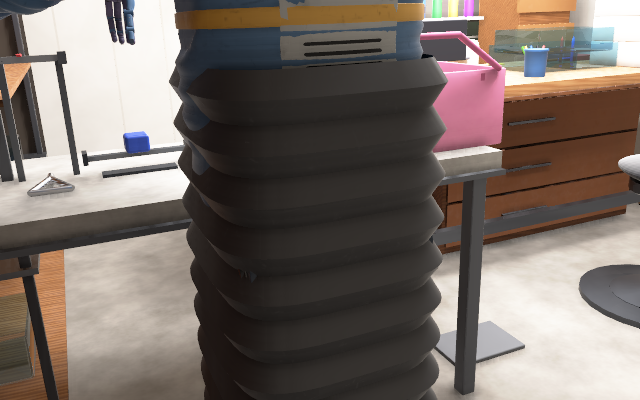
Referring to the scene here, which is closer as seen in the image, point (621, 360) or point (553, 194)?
point (621, 360)

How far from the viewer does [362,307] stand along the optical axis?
2.390 ft

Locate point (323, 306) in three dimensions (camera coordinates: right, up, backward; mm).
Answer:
(4, -129, -695)

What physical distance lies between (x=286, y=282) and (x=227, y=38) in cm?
28.6

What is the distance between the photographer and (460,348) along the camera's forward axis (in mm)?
1829

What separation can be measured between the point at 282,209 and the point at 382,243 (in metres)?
0.140

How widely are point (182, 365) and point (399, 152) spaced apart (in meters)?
1.652

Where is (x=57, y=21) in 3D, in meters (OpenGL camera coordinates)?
(-1.598, 1.087, -3.500)

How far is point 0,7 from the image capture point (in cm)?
70.4

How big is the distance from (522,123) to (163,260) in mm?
1947

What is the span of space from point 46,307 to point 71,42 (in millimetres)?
1884

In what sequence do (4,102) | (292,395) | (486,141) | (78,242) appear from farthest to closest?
(486,141) → (4,102) → (78,242) → (292,395)

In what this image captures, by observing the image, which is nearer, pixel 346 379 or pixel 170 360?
pixel 346 379

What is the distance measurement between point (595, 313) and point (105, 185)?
1951mm

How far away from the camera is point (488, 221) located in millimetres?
2703

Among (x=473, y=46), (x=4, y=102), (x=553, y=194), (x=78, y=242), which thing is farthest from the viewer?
(x=553, y=194)

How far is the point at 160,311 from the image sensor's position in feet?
8.103

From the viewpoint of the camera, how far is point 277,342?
0.692m

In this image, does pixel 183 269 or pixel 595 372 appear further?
pixel 183 269

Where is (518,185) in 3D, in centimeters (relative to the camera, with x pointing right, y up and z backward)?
(102.2, 7.5, -296.2)

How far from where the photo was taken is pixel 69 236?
1208 millimetres

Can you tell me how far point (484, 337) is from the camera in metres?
2.158

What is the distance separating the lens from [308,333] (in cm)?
69.9
